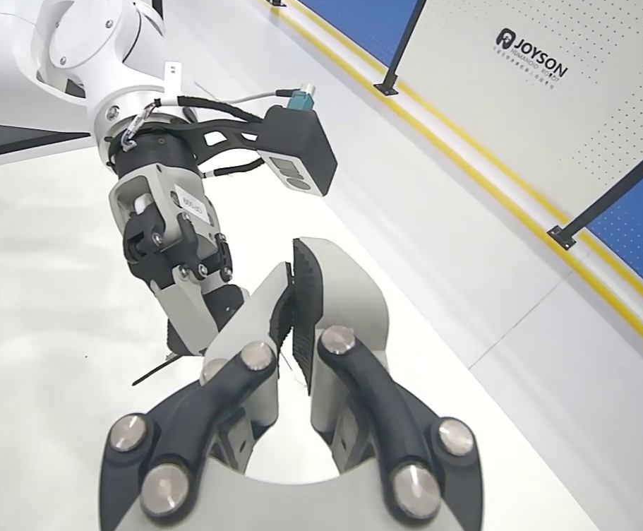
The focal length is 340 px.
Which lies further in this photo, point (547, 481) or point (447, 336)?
point (447, 336)

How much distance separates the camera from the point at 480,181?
1771 millimetres

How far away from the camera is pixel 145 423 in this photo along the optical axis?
0.07 meters

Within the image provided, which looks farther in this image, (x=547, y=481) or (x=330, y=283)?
(x=547, y=481)

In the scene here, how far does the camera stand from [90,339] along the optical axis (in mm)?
396

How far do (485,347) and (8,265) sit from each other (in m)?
1.33

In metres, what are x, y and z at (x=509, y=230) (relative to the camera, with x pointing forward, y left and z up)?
(1.649, -0.884, 0.151)

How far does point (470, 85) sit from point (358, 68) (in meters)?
0.72

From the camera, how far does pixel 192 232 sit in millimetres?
212

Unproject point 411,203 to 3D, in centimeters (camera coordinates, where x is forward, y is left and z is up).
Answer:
(156.1, -39.4, 26.6)

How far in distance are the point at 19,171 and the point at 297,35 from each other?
2.25 metres

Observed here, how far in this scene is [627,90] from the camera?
4.251 feet

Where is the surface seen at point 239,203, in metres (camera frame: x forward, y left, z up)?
(0.564, 0.141, 0.097)

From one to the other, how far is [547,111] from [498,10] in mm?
509

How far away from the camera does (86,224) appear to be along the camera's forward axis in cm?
47.0

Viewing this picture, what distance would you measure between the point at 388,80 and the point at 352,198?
98.9cm

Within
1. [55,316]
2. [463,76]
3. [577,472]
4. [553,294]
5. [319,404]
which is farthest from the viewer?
[463,76]

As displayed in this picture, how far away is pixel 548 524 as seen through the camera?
419 mm

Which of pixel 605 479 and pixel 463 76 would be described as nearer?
pixel 605 479

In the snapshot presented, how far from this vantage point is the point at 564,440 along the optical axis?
115.9cm

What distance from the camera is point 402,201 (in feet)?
5.10

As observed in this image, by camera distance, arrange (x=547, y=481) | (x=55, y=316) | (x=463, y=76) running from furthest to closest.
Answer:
(x=463, y=76)
(x=547, y=481)
(x=55, y=316)
